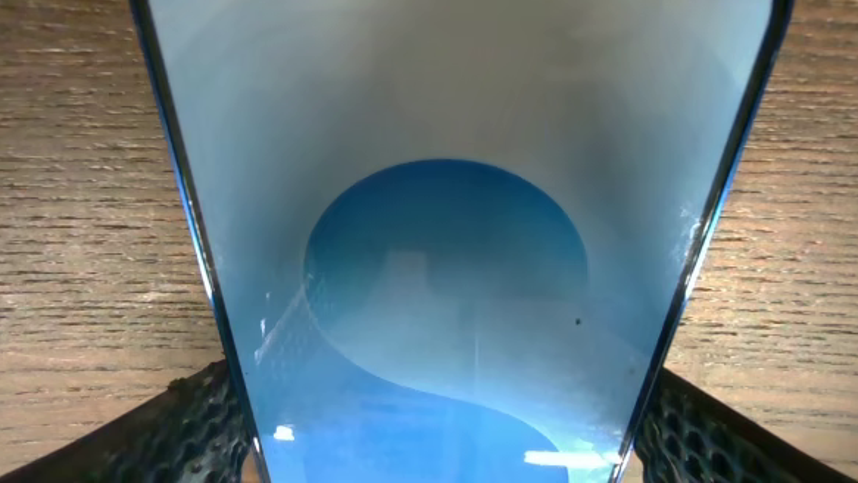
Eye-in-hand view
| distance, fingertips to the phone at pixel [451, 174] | 2 inches |
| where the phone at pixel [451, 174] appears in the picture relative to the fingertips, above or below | above |
